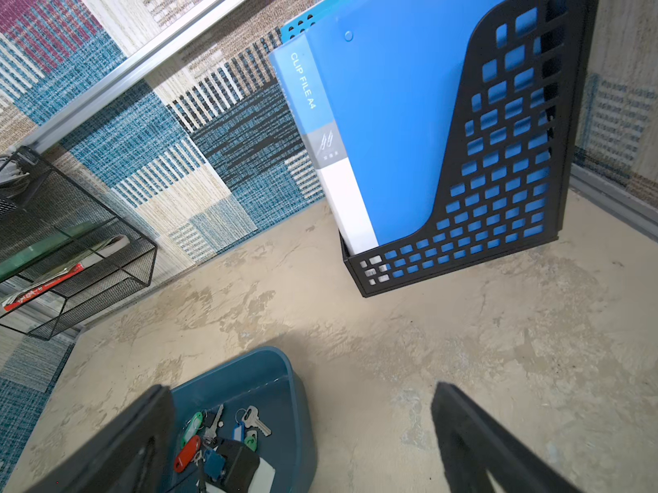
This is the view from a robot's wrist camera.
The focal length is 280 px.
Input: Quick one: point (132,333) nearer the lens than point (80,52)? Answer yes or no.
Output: No.
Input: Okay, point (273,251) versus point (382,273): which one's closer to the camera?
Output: Point (382,273).
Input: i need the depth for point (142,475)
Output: 7.7 cm.
